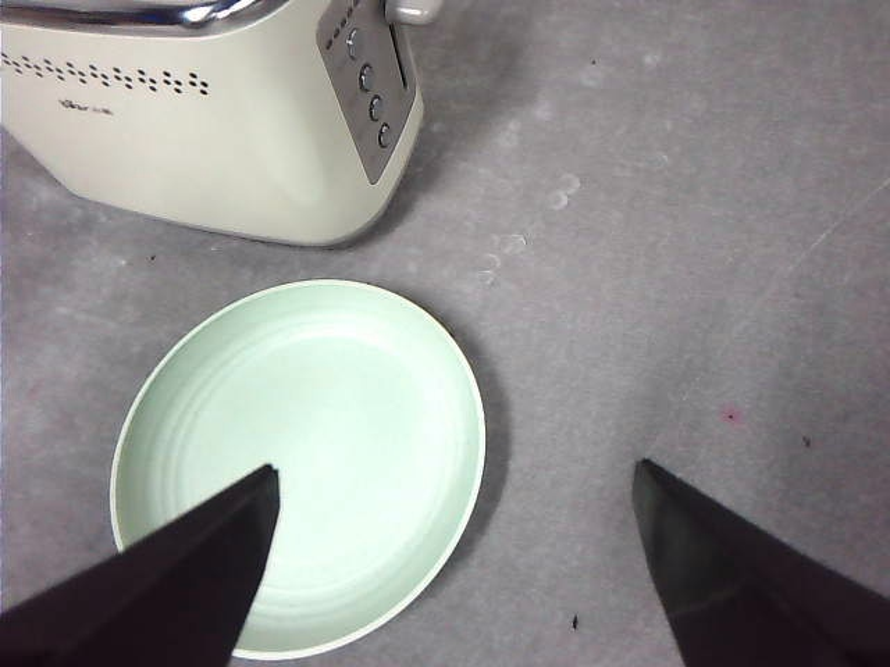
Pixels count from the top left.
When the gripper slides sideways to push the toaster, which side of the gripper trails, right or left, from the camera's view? right
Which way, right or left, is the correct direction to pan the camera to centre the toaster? left
